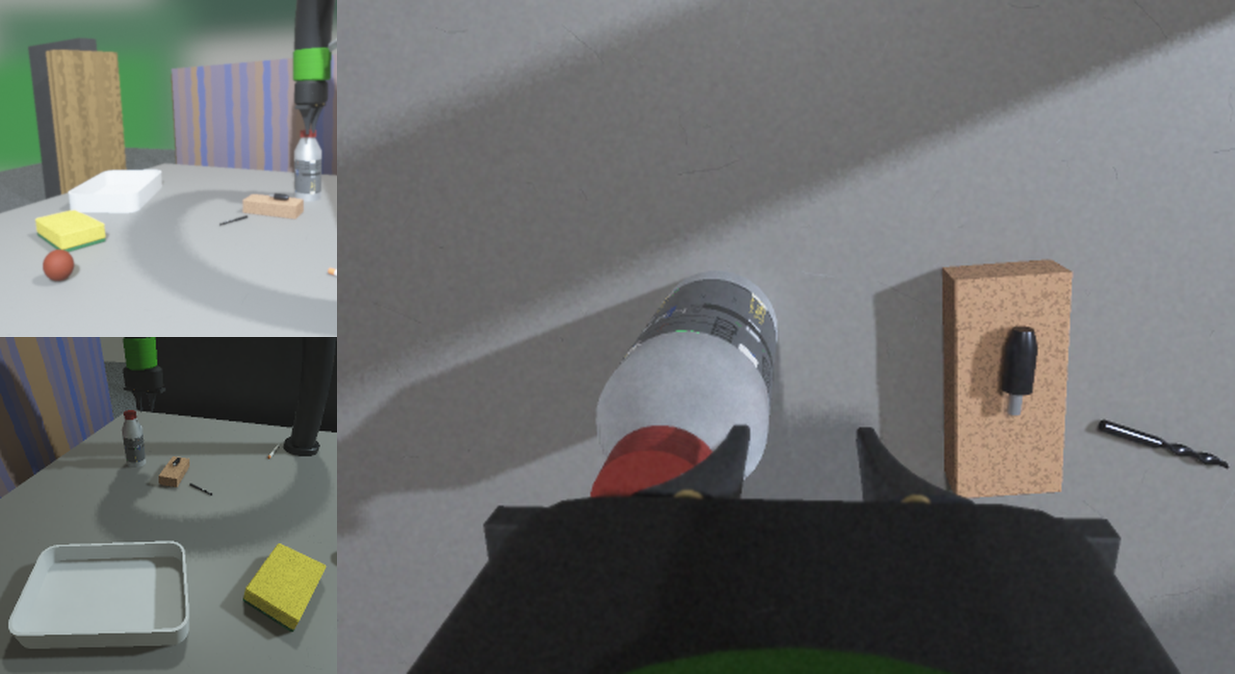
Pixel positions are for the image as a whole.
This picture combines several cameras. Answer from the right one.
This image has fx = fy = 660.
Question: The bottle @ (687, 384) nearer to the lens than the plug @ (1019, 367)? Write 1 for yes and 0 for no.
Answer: 1

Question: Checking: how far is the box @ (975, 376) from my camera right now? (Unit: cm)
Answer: 26.9 cm

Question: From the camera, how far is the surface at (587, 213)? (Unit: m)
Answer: 0.274 m

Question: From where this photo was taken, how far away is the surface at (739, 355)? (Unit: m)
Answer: 0.201 m

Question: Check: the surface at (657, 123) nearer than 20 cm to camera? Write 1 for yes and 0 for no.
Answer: 0

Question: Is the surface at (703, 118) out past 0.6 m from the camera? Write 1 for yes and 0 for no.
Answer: 0

